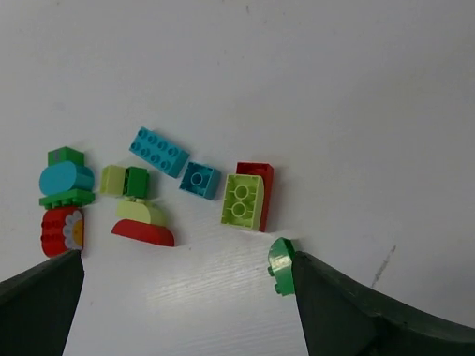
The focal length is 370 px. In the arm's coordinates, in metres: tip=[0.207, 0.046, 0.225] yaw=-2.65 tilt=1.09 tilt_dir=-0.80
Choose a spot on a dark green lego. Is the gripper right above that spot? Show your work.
Dark green lego: pixel (137, 176)
Going straight down, the gripper lands at: (303, 267)
Error right in the image ≈ -0.166 m
Error up in the image ≈ 0.097 m
Image right, in the arm's axes = (cos(yaw), sin(yaw)) = (cos(-2.65), sin(-2.65)) = (-0.882, -0.472)
Image up, in the arm's axes = (-sin(yaw), cos(yaw)) = (0.472, -0.882)
Move = error right · image right + error up · image up = -0.166 · (-0.882, -0.472) + 0.097 · (0.472, -0.882) = (0.192, -0.007) m
New position = tip + move = (0.207, 0.046) + (0.192, -0.007) = (0.399, 0.039) m
Distance to move = √(0.192² + (-0.007)²) = 0.192 m
Lined up (within 0.02 m)? 0.192 ≥ 0.02, so no
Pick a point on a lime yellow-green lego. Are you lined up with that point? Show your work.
Lime yellow-green lego: pixel (139, 211)
Going straight down, the gripper lands at: (303, 267)
Error right in the image ≈ -0.159 m
Error up in the image ≈ 0.058 m
Image right, in the arm's axes = (cos(yaw), sin(yaw)) = (cos(-2.65), sin(-2.65)) = (-0.882, -0.472)
Image up, in the arm's axes = (-sin(yaw), cos(yaw)) = (0.472, -0.882)
Move = error right · image right + error up · image up = -0.159 · (-0.882, -0.472) + 0.058 · (0.472, -0.882) = (0.168, 0.024) m
New position = tip + move = (0.207, 0.046) + (0.168, 0.024) = (0.375, 0.070) m
Distance to move = √(0.168² + 0.024²) = 0.170 m
Lined up (within 0.02 m)? 0.170 ≥ 0.02, so no
